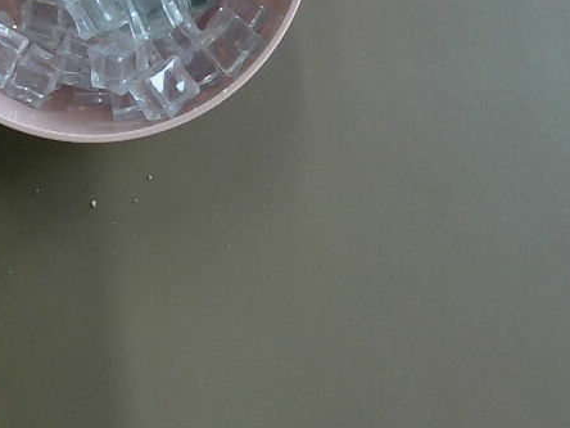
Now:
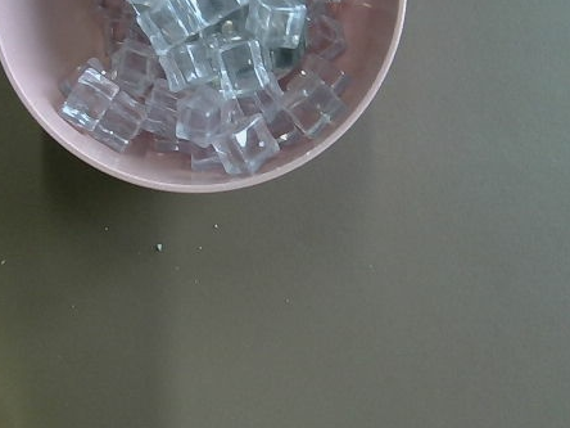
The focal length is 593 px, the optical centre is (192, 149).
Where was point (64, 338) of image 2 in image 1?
[5, 305]
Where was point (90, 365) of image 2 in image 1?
[34, 329]
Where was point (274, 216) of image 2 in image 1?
[208, 162]
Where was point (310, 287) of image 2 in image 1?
[249, 230]
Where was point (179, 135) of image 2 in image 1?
[95, 85]
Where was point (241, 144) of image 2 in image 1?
[158, 88]
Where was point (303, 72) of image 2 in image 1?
[221, 9]
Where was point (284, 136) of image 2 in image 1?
[207, 79]
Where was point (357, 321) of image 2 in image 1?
[299, 260]
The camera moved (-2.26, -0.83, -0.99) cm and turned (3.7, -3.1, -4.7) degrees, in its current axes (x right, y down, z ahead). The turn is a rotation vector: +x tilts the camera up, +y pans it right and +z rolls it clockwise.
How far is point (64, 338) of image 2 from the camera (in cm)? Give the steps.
In image 1: (5, 305)
Lens distortion: small
Without the rotation = (5, 305) rotated by (-3.7, 3.1, 4.7) degrees = (23, 329)
Disparity in x = 23 - 64 = -41 px
Pixels from centre = 23 - 192 = -169 px
Depth = (focal length * move right - pixels from centre * move ahead) / disparity = (593 * (-2.26) - (-169) * (-0.99)) / (-41) = (-1340.18 - 167.31) / (-41) = -1507.49 / (-41) = 36.8 cm
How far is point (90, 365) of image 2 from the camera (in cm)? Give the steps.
In image 1: (34, 329)
Lens distortion: small
Without the rotation = (34, 329) rotated by (-3.7, 3.1, 4.7) degrees = (49, 356)
Disparity in x = 49 - 90 = -41 px
Pixels from centre = 49 - 192 = -143 px
Depth = (focal length * move right - pixels from centre * move ahead) / disparity = (593 * (-2.26) - (-143) * (-0.99)) / (-41) = (-1340.18 - 141.57) / (-41) = -1481.75 / (-41) = 36.1 cm
